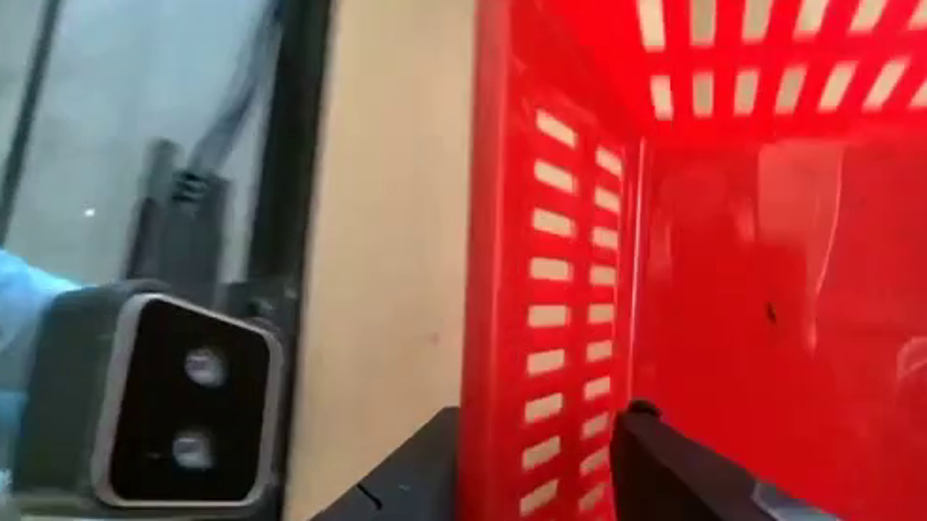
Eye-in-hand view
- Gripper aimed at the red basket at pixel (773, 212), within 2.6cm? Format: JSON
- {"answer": false}
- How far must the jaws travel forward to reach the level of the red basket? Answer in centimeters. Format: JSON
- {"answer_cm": 4}
